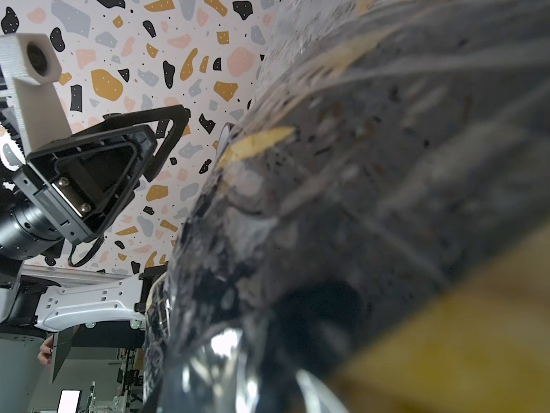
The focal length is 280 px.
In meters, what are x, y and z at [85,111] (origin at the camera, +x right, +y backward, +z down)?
(-0.418, -0.561, -0.196)

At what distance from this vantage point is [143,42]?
21.42 inches

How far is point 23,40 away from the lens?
171 mm

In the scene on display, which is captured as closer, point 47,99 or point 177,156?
point 47,99

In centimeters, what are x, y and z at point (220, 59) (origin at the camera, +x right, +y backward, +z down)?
(-12.4, -60.3, -30.2)

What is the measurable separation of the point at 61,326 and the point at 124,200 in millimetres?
384

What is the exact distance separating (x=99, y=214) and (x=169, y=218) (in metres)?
0.573

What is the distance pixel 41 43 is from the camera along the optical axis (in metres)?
0.186

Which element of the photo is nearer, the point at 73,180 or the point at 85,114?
the point at 73,180

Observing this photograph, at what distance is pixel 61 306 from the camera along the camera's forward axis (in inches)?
15.85

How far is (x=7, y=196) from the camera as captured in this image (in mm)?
211

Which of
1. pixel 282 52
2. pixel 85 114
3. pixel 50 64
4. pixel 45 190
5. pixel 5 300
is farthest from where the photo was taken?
pixel 85 114

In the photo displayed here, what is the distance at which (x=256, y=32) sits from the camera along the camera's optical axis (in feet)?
1.979

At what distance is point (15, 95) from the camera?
0.169 m

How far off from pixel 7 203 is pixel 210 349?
271 mm

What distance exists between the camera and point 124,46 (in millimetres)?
536

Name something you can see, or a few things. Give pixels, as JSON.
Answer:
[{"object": "bag", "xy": [358, 179]}]

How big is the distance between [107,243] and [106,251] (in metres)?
0.028
